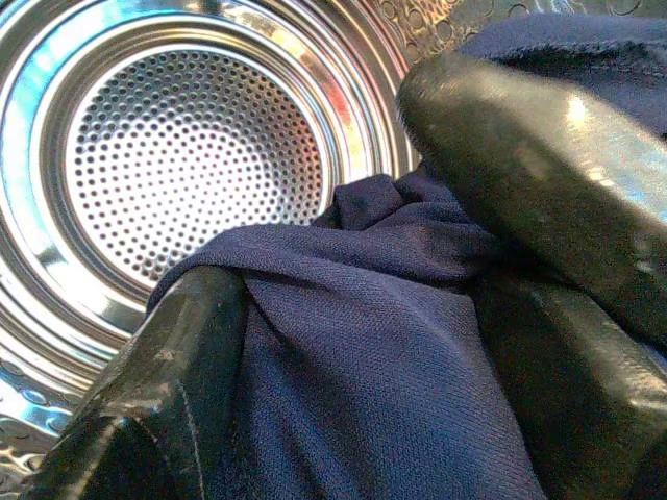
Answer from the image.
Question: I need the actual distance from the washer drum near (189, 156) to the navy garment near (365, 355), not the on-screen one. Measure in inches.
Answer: 19.9 inches

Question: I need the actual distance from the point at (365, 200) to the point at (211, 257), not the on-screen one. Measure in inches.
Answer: 1.7 inches

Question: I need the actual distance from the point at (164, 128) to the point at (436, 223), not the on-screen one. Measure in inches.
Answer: 19.5 inches

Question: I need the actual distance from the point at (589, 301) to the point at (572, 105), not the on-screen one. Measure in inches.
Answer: 1.2 inches

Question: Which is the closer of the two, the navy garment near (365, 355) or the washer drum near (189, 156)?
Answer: the navy garment

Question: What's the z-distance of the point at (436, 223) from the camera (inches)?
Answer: 3.7 inches

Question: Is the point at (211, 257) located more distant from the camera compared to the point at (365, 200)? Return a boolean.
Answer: false

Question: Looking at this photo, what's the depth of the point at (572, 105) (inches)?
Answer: 2.5 inches

